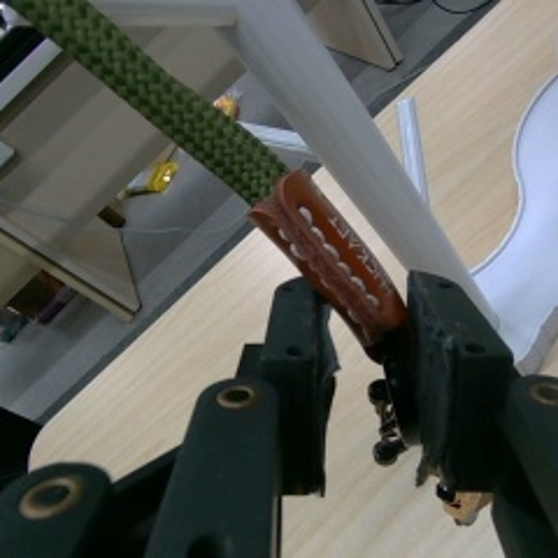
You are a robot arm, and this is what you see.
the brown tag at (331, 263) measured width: 1.2 centimeters
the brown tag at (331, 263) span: 3.4 centimeters
